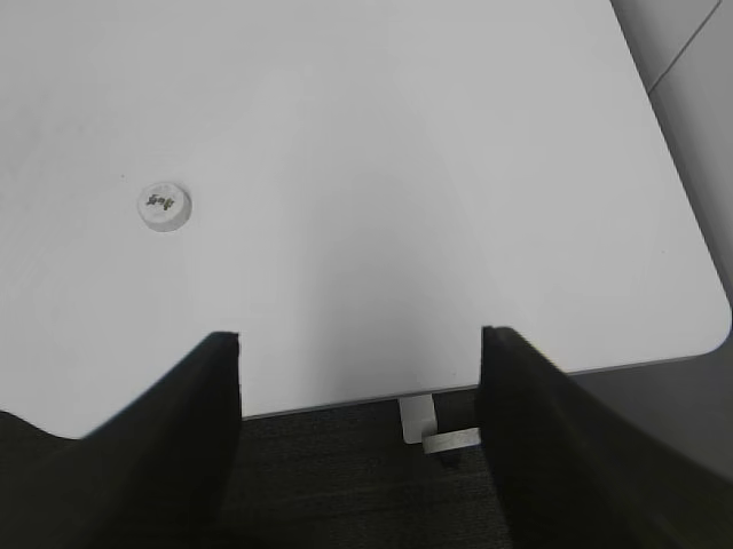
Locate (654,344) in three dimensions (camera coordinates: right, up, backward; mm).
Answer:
(171, -55, -339)

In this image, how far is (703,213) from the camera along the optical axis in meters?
0.386

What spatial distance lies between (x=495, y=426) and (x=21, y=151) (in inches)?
14.85

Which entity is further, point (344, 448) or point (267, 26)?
point (344, 448)

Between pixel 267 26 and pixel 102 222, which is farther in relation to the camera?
pixel 267 26

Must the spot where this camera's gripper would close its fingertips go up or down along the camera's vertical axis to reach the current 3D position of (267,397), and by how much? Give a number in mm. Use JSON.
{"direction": "down", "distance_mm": 57}

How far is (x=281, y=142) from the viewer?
0.380 meters

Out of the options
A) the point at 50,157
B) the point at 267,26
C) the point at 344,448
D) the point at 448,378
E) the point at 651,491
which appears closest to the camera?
the point at 651,491

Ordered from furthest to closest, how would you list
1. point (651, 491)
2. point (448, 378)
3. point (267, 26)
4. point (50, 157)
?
1. point (267, 26)
2. point (50, 157)
3. point (448, 378)
4. point (651, 491)

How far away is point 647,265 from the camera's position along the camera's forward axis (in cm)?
35.7

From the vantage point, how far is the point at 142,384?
31.9 centimetres

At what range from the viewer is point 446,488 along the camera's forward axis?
98.0 centimetres

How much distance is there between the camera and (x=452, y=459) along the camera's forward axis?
0.996 metres

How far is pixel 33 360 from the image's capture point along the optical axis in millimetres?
322

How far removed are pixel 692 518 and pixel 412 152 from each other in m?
0.336

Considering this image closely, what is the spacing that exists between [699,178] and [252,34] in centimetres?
33.0

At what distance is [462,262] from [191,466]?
11.04 inches

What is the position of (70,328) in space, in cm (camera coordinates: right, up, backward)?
(-17.4, -4.4, -32.9)

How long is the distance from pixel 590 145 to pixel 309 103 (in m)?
0.195

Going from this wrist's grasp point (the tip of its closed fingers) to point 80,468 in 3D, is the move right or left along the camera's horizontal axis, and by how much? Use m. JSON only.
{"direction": "left", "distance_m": 0.035}

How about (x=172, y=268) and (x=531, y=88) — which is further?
(x=531, y=88)

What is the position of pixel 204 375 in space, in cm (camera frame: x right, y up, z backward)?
(-2.8, -2.1, -9.6)

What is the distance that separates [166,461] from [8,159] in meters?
0.368

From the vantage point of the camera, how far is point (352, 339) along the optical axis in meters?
0.333

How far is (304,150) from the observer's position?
379 mm

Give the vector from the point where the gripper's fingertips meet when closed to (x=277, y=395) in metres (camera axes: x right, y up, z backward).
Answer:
(-0.051, -0.056, -0.199)

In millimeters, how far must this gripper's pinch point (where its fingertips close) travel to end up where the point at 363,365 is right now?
211
